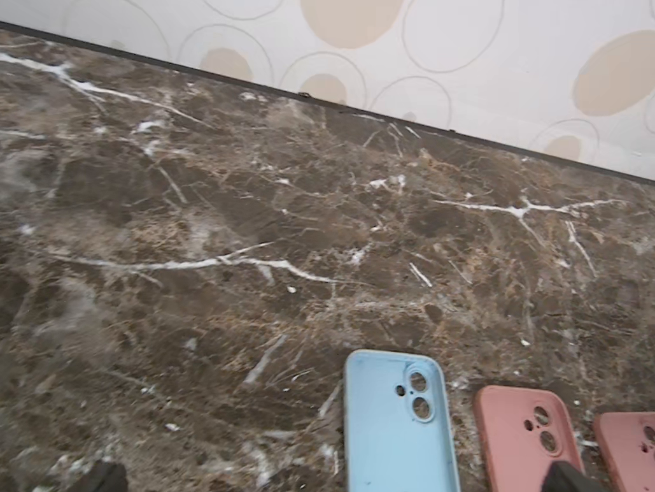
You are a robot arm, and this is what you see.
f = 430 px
Please tell me the depth of the point at (197, 180) as seen from the camera. Report lengths in inches. Reply in plain English. Around 14.4 inches.
Answer this for the image: the point at (371, 243) closer to the camera than the point at (309, 470)? Reply YES or NO. NO
Depth to the point at (370, 240), please. Report lengths in inches. Reply in plain English. 15.0 inches.
please estimate depth for the point at (184, 1)
Report lengths in inches. Reply in plain English. Approximately 16.7 inches.
Report the depth value at the point at (226, 130). Report lengths in inches. Reply in plain English. The depth is 16.1 inches.
Is the point at (376, 302) in excess of 8 inches from the lens? Reply YES or NO. YES
